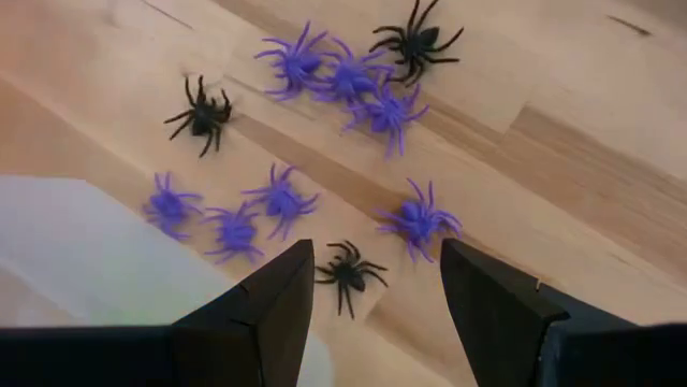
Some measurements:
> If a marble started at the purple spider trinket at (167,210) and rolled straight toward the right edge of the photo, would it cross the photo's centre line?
yes
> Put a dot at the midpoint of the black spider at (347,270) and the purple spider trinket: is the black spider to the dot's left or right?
right
